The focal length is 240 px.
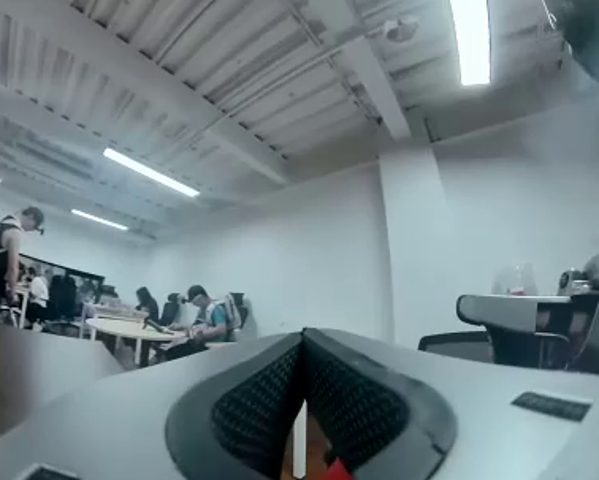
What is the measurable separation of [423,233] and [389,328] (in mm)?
953

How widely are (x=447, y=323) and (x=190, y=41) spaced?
3.134 m

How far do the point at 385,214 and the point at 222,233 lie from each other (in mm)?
2595

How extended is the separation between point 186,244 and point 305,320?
9.642ft

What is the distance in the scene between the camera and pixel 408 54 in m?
1.501

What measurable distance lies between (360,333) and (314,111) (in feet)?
7.587

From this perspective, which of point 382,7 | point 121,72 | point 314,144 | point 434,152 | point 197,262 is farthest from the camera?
point 197,262

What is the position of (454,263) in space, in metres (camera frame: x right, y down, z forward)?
(1.303, 0.232, 1.830)

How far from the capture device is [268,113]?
90.42 inches

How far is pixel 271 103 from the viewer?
2.159 meters

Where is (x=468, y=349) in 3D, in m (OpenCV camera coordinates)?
(0.650, 0.448, 0.796)

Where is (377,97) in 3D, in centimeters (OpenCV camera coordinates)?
(66.0, -118.2, 172.3)

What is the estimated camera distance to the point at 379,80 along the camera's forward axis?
1.551m

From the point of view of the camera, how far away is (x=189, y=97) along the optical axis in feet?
6.497

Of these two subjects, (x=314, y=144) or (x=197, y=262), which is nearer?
(x=314, y=144)

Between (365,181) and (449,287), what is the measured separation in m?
1.453

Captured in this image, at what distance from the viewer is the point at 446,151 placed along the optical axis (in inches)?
83.89

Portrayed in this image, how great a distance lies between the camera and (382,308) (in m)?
2.248

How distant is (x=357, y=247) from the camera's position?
2544 mm

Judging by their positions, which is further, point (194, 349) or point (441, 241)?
point (194, 349)

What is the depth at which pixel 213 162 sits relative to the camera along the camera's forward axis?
317.2cm

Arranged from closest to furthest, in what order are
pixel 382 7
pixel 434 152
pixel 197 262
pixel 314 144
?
pixel 382 7 → pixel 434 152 → pixel 314 144 → pixel 197 262
